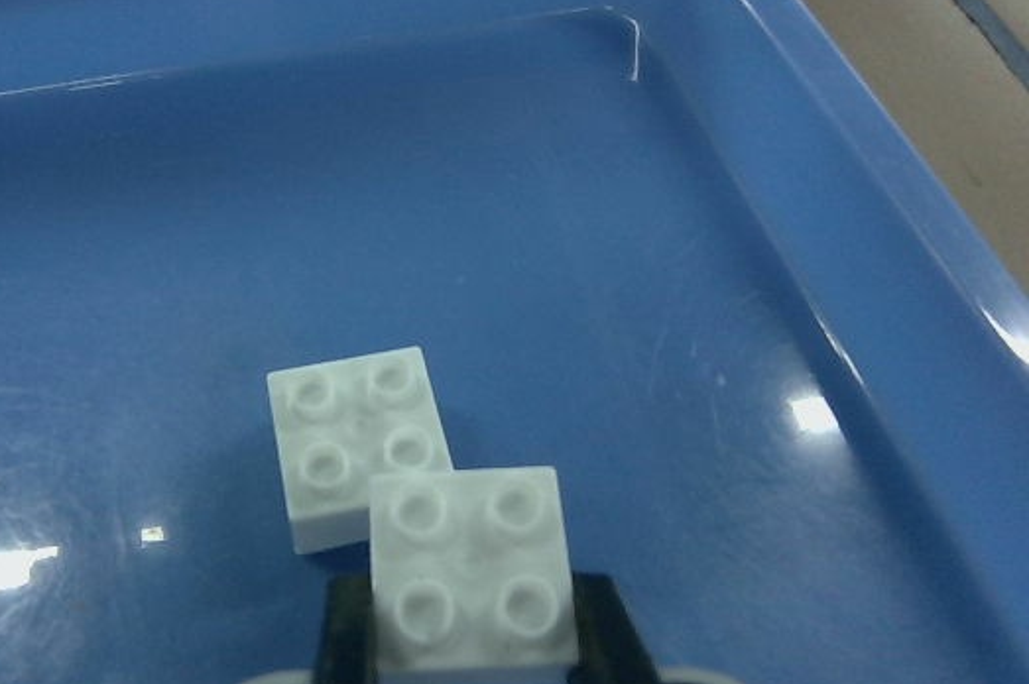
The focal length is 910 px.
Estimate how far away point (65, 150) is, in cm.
24.0
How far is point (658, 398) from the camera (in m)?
0.201
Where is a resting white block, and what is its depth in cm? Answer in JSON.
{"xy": [355, 443], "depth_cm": 17.2}
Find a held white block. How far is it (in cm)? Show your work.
Pixel: (477, 572)
Opposite edges: (466, 470), (478, 676)
Size in the image = √((478 - 466)² + (676 - 470)²) = 206 px
Real size ≈ 3.1 cm
Distance from the camera = focal length × real size / size in the image = 910 × 3.1 / 206 = 13.7 cm
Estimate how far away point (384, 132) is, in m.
0.247
